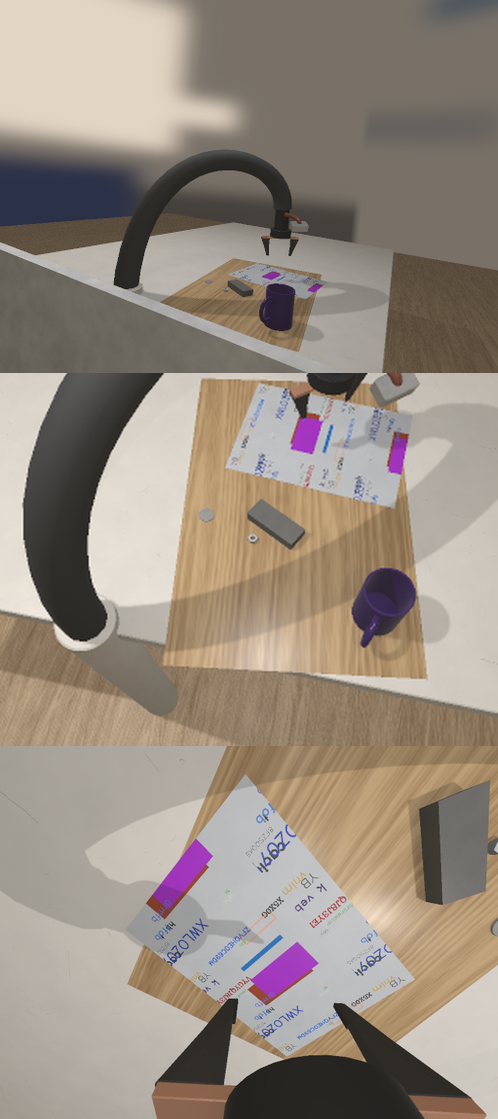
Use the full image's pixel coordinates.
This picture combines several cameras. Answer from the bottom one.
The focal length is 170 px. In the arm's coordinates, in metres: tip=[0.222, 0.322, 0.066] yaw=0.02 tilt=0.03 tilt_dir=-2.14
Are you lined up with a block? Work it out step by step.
Block: pixel (455, 844)
Where the gripper would land: (275, 954)
Error right in the picture ≈ 0.143 m
Error up in the picture ≈ 0.122 m
Picture right, in the arm's axes = (cos(yaw), sin(yaw)) = (cos(0.02), sin(0.02)) = (1.000, 0.020)
Picture up, in the arm's axes = (-sin(yaw), cos(yaw)) = (-0.020, 1.000)
Move = error right × picture right + error up × picture up = 0.143 × (1.000, 0.020) + 0.122 × (-0.020, 1.000) = (0.141, 0.125) m
New position = tip + move = (0.222, 0.322) + (0.141, 0.125) = (0.363, 0.447) m
Length of the move = √(0.141² + 0.125²) = 0.188 m
Lined up (within 0.02 m)? 0.188 ≥ 0.02, so no
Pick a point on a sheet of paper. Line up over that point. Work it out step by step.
Sheet of paper: pixel (266, 927)
Where the gripper would land: (275, 954)
Error right in the picture ≈ -0.013 m
Error up in the picture ≈ 0.035 m
Picture right, in the arm's axes = (cos(yaw), sin(yaw)) = (cos(0.02), sin(0.02)) = (1.000, 0.020)
Picture up, in the arm's axes = (-sin(yaw), cos(yaw)) = (-0.020, 1.000)
Move = error right × picture right + error up × picture up = -0.013 × (1.000, 0.020) + 0.035 × (-0.020, 1.000) = (-0.014, 0.035) m
New position = tip + move = (0.222, 0.322) + (-0.014, 0.035) = (0.208, 0.357) m
Length of the move = √((-0.014)² + 0.035²) = 0.038 m
Lined up already (within 0.02 m)? 0.038 ≥ 0.02, so no
